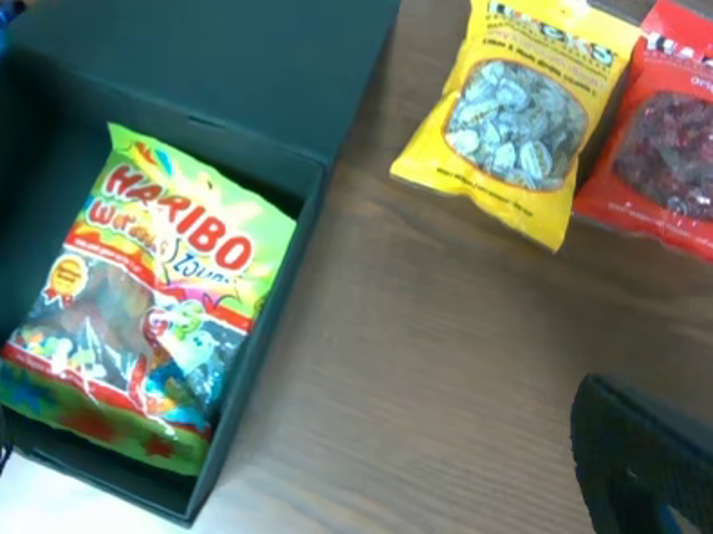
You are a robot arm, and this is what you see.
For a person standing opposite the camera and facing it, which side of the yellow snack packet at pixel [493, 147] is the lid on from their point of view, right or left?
Right.

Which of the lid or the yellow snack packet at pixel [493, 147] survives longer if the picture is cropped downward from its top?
The yellow snack packet.

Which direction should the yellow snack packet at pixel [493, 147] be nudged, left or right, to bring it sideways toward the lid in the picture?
Left.

